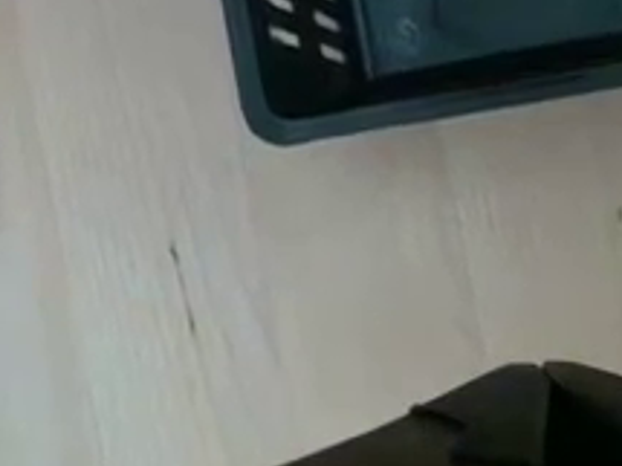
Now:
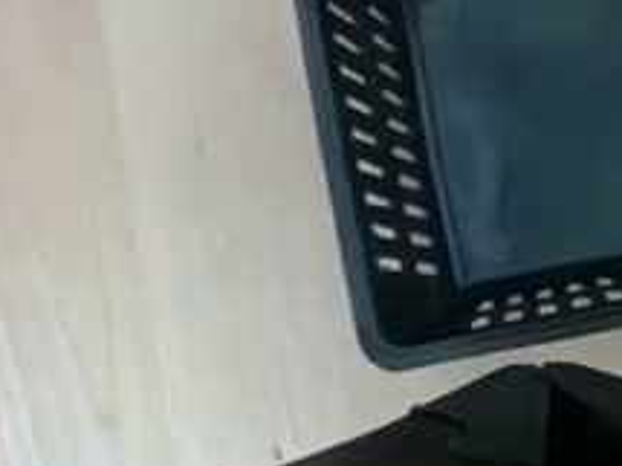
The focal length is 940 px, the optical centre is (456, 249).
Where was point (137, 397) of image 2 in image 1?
[24, 193]
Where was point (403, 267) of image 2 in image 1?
[304, 41]
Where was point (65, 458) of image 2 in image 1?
out of view
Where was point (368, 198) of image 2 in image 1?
out of view
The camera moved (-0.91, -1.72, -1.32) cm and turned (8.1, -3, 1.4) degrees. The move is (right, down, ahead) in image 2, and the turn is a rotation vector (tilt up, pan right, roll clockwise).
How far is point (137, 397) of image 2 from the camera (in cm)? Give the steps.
Match in image 1: (24, 193)
Lens distortion: small
Corrected for the turn = (24, 193) rotated by (-8.1, 3, -1.4) degrees = (82, 336)
Disparity in y = 336 - 397 = -61 px
Pixels from centre = 336 - 249 = 87 px
Depth = (focal length * move down - pixels from centre * move ahead) / disparity = (940 * (-1.72) - 87 * (-1.32)) / (-61) = (-1616.8 - (-114.84)) / (-61) = -1501.96 / (-61) = 24.6 cm
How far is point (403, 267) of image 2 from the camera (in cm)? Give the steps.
Match in image 1: (304, 41)
Lens distortion: small
Corrected for the turn = (304, 41) rotated by (-8.1, 3, -1.4) degrees = (353, 181)
Disparity in y = 181 - 267 = -86 px
Pixels from centre = 181 - 249 = -68 px
Depth = (focal length * move down - pixels from centre * move ahead) / disparity = (940 * (-1.72) - (-68) * (-1.32)) / (-86) = (-1616.8 - 89.76) / (-86) = -1706.56 / (-86) = 19.8 cm
